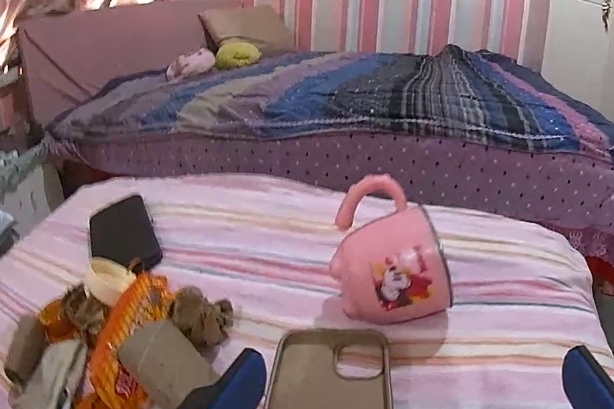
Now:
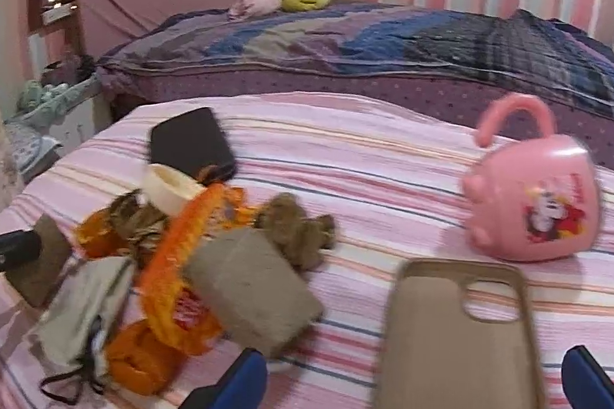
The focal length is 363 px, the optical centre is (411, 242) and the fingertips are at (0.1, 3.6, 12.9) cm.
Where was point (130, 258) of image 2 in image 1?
[82, 342]
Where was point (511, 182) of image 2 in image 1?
[362, 261]
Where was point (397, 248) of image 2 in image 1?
[284, 321]
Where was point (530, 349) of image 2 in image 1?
[385, 402]
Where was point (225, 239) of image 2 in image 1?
[147, 329]
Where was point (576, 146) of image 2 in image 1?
[421, 218]
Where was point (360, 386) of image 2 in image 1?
out of view
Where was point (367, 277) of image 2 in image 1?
[259, 347]
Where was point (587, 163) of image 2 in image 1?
[430, 235]
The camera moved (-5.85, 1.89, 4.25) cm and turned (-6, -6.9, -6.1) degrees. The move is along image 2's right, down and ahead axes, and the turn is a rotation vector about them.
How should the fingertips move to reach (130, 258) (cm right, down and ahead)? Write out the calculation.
In image 1: (82, 342)
Lens distortion: too large to triangulate
Estimated depth ≈ 17.1 cm
Right of the camera ≈ -17.0 cm
Down from the camera ≈ 1.0 cm
Offset = (right, down, depth) - fingertips = (-17.0, 1.0, 17.1) - (0.1, 3.6, 12.9) = (-17.1, -2.6, 4.2) cm
Between the fingers? no
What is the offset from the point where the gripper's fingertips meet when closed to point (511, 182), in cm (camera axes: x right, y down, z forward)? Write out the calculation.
In image 1: (362, 261)
Lens distortion: small
With the camera's turn undone = (362, 261) rotated by (6, 6.9, 6.1) degrees = (406, 220)
Parallax in x = 406 - 511 = -105 px
Pixels from centre = 406 - 411 = -5 px
Depth = (focal length * move right - pixels from centre * move ahead) / parallax = (363 * (-5.85) - (-5) * 4.25) / (-105) = (-2123.55 - (-21.25)) / (-105) = -2102.3 / (-105) = 20.0 cm
Right of the camera ≈ 5.7 cm
Down from the camera ≈ -3.4 cm
Offset = (right, down, depth) - fingertips = (5.7, -3.4, 20.0) - (0.1, 3.6, 12.9) = (5.6, -7.0, 7.1) cm
Between the fingers? no
